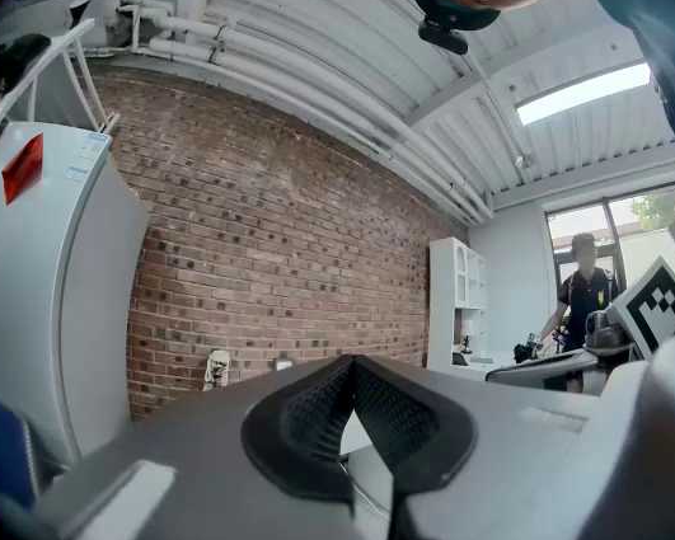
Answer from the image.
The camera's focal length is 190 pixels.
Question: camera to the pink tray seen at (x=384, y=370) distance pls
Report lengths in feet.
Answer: Not in this picture.

Question: Locate the brick wall and estimate the distance from the camera (feet).
Answer: (x=273, y=263), 3.4 feet

Question: What's the depth to the spot at (x=501, y=336), in feet?
Answer: 6.1

